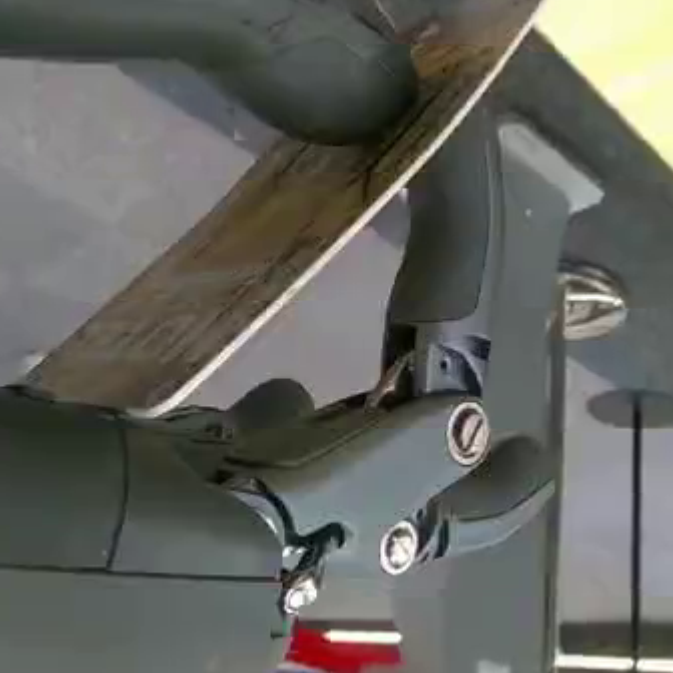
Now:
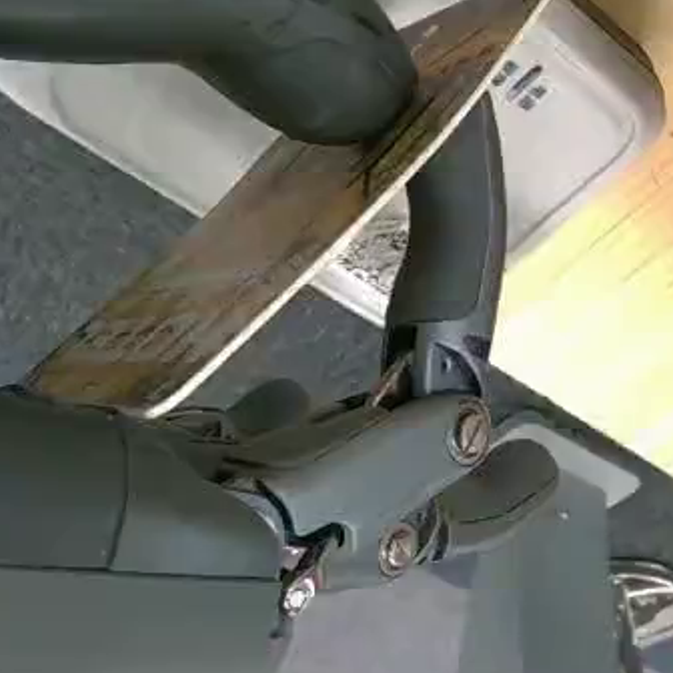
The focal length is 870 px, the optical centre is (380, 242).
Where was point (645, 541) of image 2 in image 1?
[593, 252]
